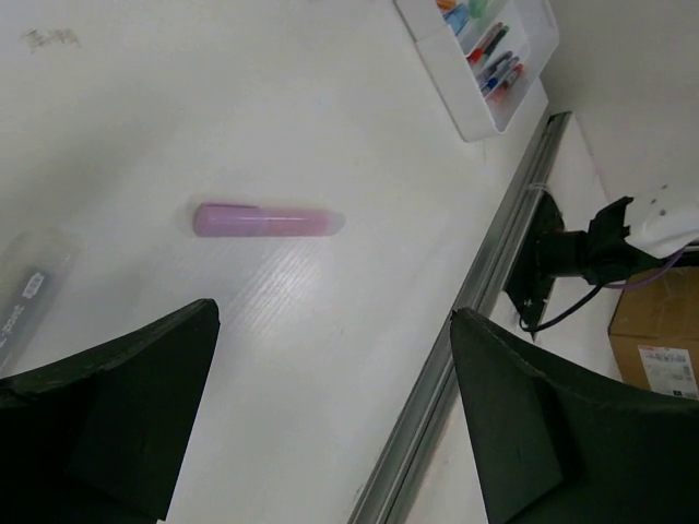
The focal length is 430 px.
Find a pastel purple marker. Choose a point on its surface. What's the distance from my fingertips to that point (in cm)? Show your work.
Where the fingertips would meet: at (332, 314), depth ≈ 14.9 cm
Pastel purple marker: at (214, 218), depth ≈ 27.7 cm
Forward = object depth - fingertip depth = 27.7 - 14.9 = 12.8 cm
Right of the fingertips ≈ -8.1 cm
Down from the fingertips ≈ -4.7 cm
Total distance = √(forward² + right² + down²) = √(12.8² + (-8.1)² + (-4.7)²) = 15.9 cm
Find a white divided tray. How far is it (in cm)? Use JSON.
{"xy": [478, 117], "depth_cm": 47.1}
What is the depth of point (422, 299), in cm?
43.9
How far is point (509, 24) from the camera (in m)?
0.592
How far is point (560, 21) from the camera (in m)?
0.636
